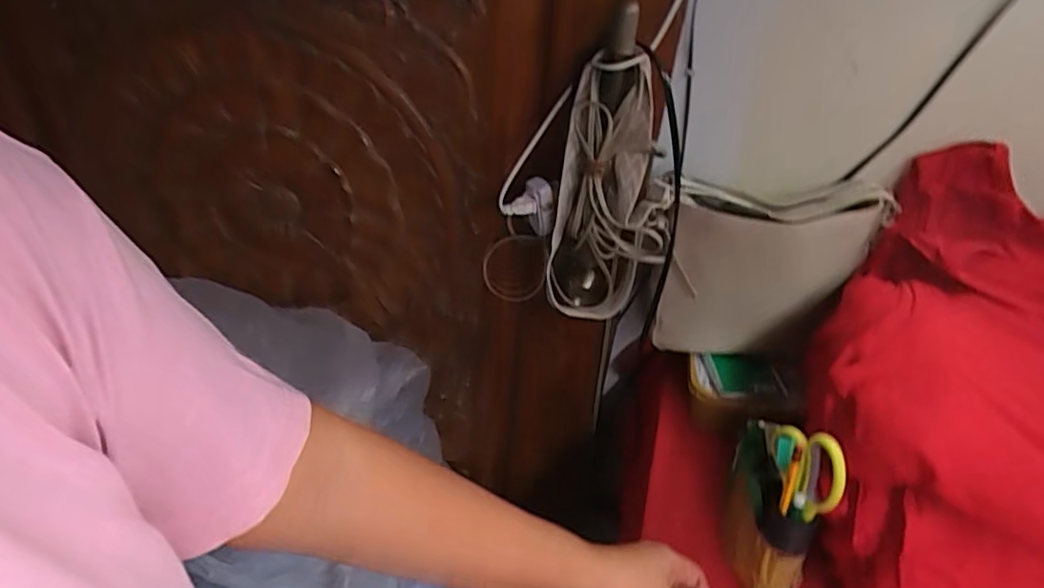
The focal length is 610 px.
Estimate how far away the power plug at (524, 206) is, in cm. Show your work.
Endpoints: (503, 203), (550, 233)
Actual size ~ 6.6 cm
Size in the image = sqrt((550 - 503)**2 + (233 - 203)**2) = 56 px
Distance from the camera = focal length * actual size / size in the image = 610 * 6.6 / 56 = 71.9 cm
